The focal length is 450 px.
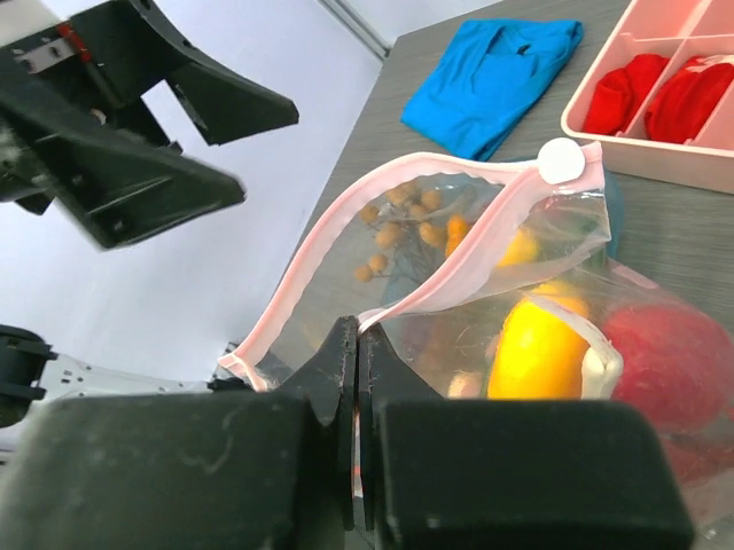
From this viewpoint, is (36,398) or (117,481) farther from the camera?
(36,398)

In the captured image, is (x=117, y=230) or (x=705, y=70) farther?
(x=705, y=70)

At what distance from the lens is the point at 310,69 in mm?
922

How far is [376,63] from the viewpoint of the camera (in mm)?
1010

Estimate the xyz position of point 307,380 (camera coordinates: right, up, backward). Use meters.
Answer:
(-0.012, -0.021, -0.090)

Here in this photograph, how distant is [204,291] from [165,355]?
0.146 meters

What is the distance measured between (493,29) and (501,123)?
18.5 centimetres

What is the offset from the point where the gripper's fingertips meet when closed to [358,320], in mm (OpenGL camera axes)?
(0, 4, 11)

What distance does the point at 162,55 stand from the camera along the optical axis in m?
0.275

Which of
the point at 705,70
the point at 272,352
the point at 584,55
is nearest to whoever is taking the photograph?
the point at 272,352

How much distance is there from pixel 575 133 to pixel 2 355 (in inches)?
24.37

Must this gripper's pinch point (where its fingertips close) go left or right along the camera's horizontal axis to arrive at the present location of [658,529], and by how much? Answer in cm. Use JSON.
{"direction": "right", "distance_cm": 2.2}

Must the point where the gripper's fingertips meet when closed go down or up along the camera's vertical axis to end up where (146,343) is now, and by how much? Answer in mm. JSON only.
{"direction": "down", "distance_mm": 113}

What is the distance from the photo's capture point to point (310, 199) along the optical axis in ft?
3.240

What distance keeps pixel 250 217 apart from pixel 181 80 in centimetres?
64.7

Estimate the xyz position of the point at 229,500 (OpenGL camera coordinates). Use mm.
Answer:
(-9, -15, -30)

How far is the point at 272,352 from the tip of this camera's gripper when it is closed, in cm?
7.5

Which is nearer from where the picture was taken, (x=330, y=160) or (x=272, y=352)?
(x=272, y=352)

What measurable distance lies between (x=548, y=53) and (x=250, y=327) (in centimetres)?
74.5

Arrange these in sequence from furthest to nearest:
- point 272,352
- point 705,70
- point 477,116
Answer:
point 477,116 > point 705,70 > point 272,352

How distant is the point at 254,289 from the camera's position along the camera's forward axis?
0.956 m

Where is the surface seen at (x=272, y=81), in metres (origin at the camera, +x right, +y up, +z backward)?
(-0.191, 0.382, -0.885)

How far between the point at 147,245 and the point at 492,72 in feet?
2.153

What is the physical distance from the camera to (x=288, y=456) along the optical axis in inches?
1.40

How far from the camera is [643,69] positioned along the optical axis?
0.414 meters

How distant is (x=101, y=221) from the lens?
0.227 metres

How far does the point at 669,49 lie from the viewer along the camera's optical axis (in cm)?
41.5
